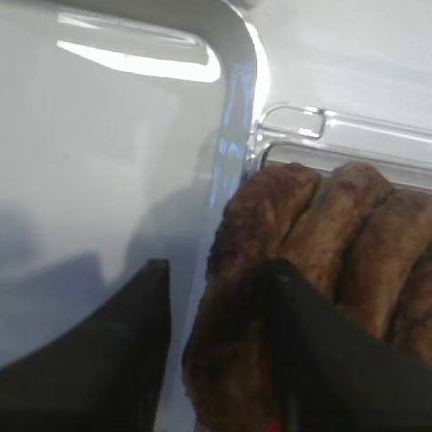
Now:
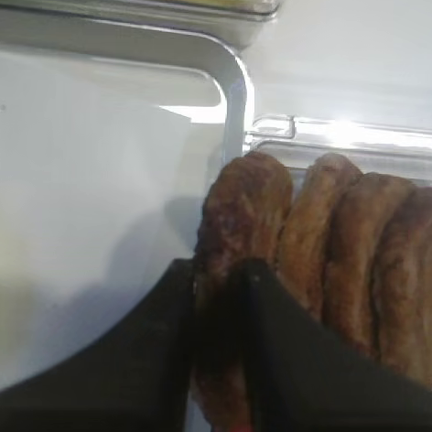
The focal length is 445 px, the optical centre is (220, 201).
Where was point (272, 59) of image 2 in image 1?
[288, 26]
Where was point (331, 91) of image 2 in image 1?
[356, 74]
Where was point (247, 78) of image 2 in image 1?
[259, 49]
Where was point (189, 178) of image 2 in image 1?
[174, 171]
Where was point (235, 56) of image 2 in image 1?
[244, 20]
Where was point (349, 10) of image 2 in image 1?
out of view
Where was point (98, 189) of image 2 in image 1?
[57, 176]
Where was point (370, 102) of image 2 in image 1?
[400, 92]
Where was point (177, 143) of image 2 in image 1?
[161, 125]
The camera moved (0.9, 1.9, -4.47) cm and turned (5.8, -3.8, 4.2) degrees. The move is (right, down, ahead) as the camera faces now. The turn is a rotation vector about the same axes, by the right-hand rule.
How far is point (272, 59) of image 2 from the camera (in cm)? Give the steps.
Same point in image 1: (288, 26)
Lens distortion: small
With the camera's turn undone = (288, 26) rotated by (-5.8, 3.8, -4.2) degrees = (305, 69)
Disparity in x = 305 - 272 = 33 px
Pixels from centre = 305 - 220 = 85 px
Depth = (focal length * move right - pixels from centre * move ahead) / disparity = (445 * 0.9 - 85 * (-4.47)) / 33 = (400.5 - (-379.95)) / 33 = 780.45 / 33 = 23.7 cm
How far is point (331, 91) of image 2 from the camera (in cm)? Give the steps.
Same point in image 1: (356, 74)
Lens distortion: small
With the camera's turn undone = (356, 74) rotated by (-5.8, 3.8, -4.2) degrees = (377, 109)
Disparity in x = 377 - 331 = 46 px
Pixels from centre = 377 - 220 = 157 px
Depth = (focal length * move right - pixels from centre * move ahead) / disparity = (445 * 0.9 - 157 * (-4.47)) / 46 = (400.5 - (-701.79)) / 46 = 1102.29 / 46 = 24.0 cm
